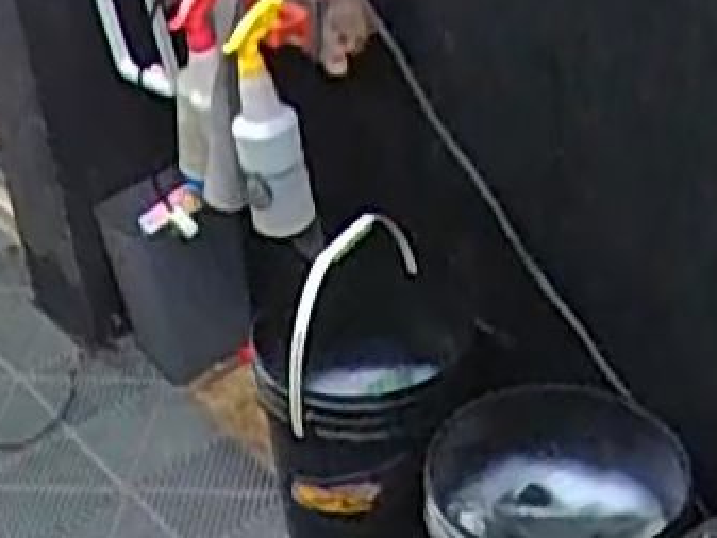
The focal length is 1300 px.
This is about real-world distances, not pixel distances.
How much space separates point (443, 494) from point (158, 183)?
665mm

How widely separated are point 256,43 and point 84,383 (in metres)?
0.92

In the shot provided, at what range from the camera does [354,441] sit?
162.4cm

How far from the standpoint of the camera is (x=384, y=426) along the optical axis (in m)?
1.62

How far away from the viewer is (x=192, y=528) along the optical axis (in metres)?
1.89

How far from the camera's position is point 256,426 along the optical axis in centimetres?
209.8

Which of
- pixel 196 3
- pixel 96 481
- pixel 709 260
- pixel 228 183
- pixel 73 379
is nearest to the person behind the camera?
pixel 709 260

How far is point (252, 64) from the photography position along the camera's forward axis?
1487mm

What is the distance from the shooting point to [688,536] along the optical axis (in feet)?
4.29

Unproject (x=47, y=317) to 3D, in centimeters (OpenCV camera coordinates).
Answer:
(-58.4, 9.1, 241.1)

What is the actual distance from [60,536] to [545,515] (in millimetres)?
746

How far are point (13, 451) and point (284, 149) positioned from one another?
79.3cm

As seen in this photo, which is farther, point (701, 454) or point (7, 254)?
point (7, 254)

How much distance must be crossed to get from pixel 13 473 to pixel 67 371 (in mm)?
260

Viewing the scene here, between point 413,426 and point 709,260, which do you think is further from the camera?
point 413,426

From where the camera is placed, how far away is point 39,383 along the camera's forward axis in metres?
2.20

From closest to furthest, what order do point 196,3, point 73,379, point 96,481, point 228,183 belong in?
point 196,3, point 228,183, point 96,481, point 73,379

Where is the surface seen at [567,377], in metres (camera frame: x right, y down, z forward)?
(0.256, 0.134, 1.633)

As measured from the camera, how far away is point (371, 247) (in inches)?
63.98

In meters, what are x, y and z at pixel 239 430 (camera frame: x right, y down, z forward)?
(-0.191, 0.260, 2.081)

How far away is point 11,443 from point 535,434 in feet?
2.98

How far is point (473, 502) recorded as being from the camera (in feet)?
5.09
